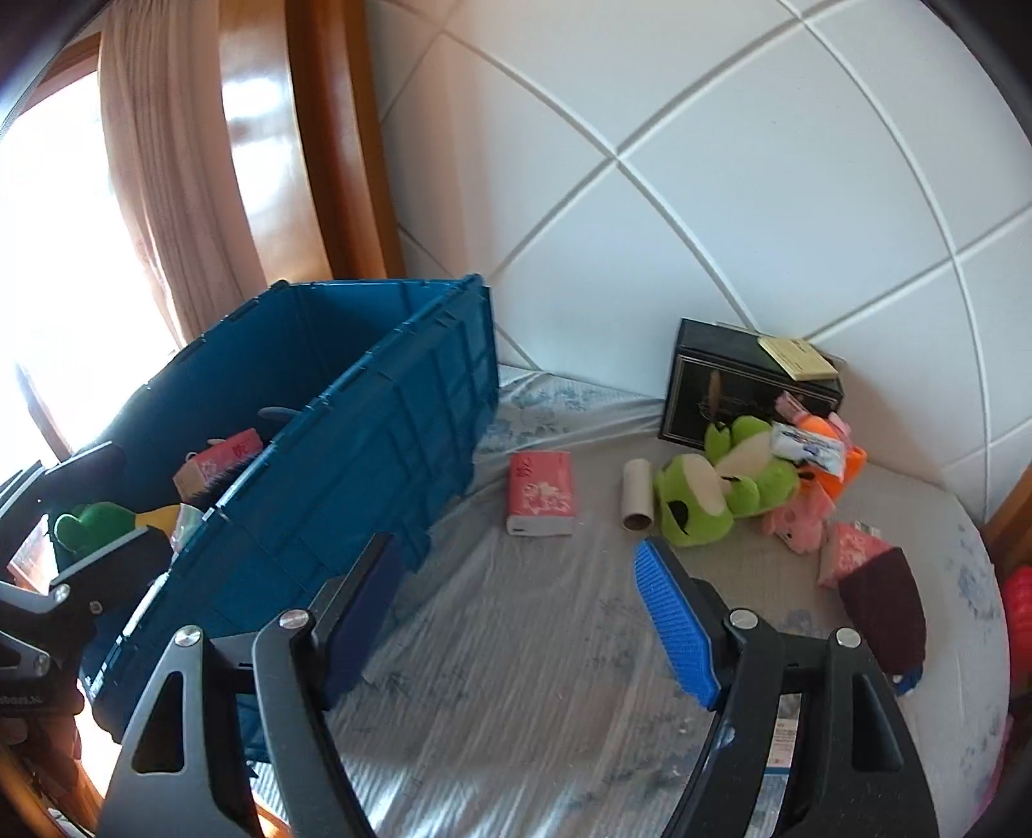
in this photo, which way does the blue bin at (362, 470) have to slide to end up at the green frog plush at (710, 490): right or left?
[1] left
[2] right
[2] right
Seen from the wrist camera, is moving the blue bin at (362, 470) toward the small pink plush at (800, 516) a move to the right or to the left?
[1] right
[2] left
[1] right
To reach the pink tissue pack, which way would the small pink plush at (800, 516) need to slide across the image, right or left?
[1] right
[2] left
[2] left
The gripper's maximum opening is 0.049 meters. Is the pink tissue pack too wide to go between the fingers?
[1] Yes
[2] No
[1] Yes
which way must the black box at (742, 392) travel sideways to end up centred in the photo?
[1] right
[2] left
[2] left
Looking at the frame, which way is the white padded headboard at (710, 193) from the blue bin at (362, 470), up or down?
[1] down
[2] up
[2] up
Which horizontal direction does the white padded headboard at (710, 193) take toward the pink tissue pack in this image, right or left?
[1] right
[2] left
[2] left
Direction check: does moving the cardboard tube to the blue bin at (362, 470) mean going left or right in the image?
[1] right
[2] left
[2] left
